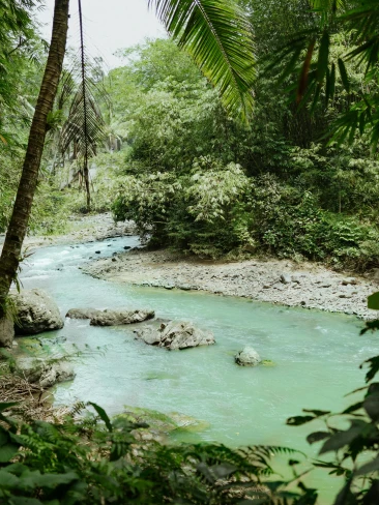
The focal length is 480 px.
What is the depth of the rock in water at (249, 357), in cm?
609.4
